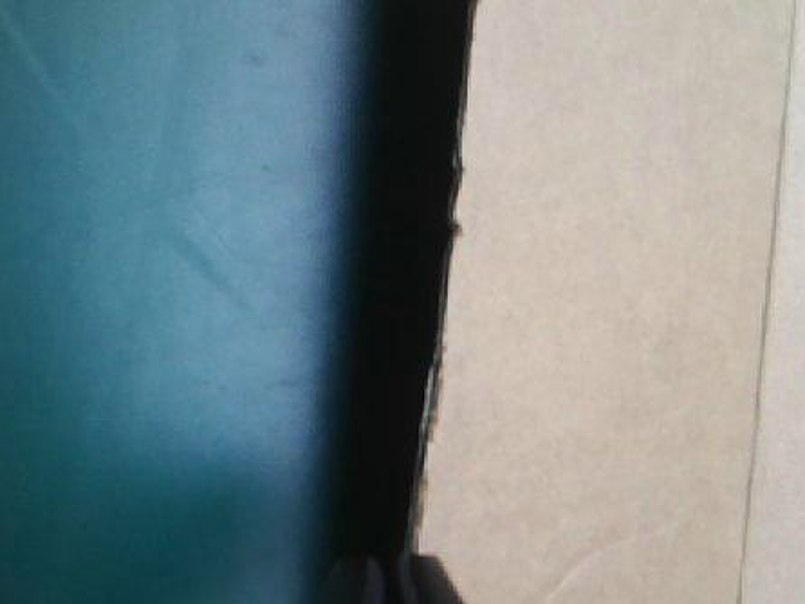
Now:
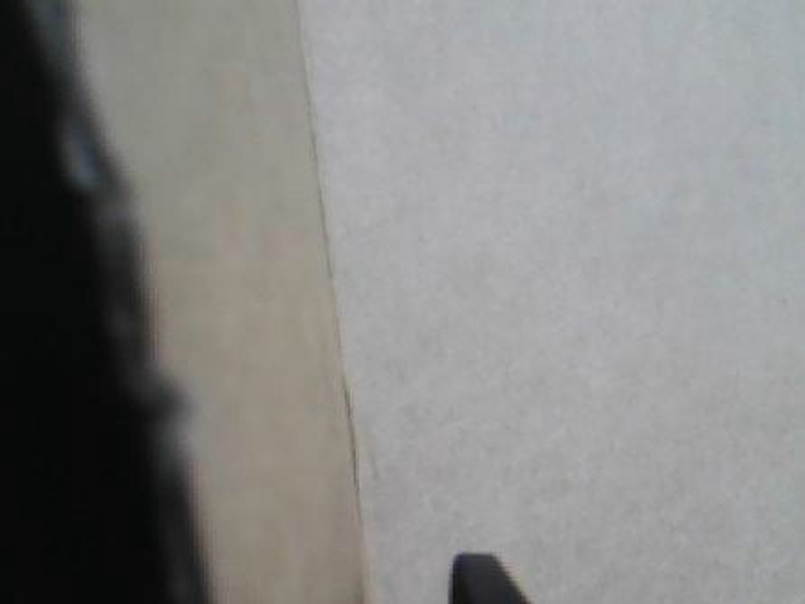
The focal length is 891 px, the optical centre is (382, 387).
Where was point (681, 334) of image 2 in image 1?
out of view
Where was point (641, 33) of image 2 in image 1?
out of view
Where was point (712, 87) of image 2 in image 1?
out of view
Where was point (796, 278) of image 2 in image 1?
out of view
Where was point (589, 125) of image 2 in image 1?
out of view
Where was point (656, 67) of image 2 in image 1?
out of view
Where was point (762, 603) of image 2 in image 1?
out of view
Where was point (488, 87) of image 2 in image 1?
out of view
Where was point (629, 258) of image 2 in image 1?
out of view
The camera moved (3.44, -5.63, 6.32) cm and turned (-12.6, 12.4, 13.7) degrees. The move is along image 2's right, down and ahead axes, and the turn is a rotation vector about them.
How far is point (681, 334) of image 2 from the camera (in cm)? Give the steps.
In image 1: out of view, so can't triangulate
Depth by eye ≈ 20.1 cm
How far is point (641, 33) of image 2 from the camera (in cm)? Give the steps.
In image 1: out of view, so can't triangulate
Depth by eye ≈ 17.5 cm
